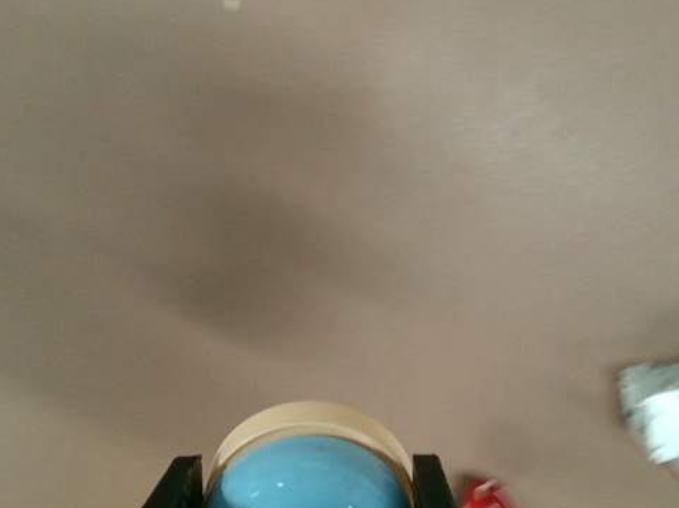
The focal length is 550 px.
How far from the point at (74, 231) is the point at (147, 286)?
Options: 0.12 m | 0.05 m | 0.02 m | 0.01 m
=> 0.05 m
Estimate how far from the lens the point at (147, 286) is.
Options: 0.57 m | 0.34 m
=> 0.34 m
Compute the depth of the point at (397, 167) in camera coordinates.
Options: 0.30 m | 0.20 m
=> 0.30 m
I'd like to know the distance between the point at (595, 138) and the point at (449, 93).
Options: 0.13 m | 0.08 m
=> 0.08 m
What distance separates the point at (595, 138) from the camera?
Options: 0.29 m | 0.15 m
=> 0.29 m
Report the depth value at the point at (672, 325).
Options: 0.31 m | 0.14 m
=> 0.31 m
Tell me if the point at (74, 231) is nearer to the camera than 0.2 m.
Options: Yes | No
=> No
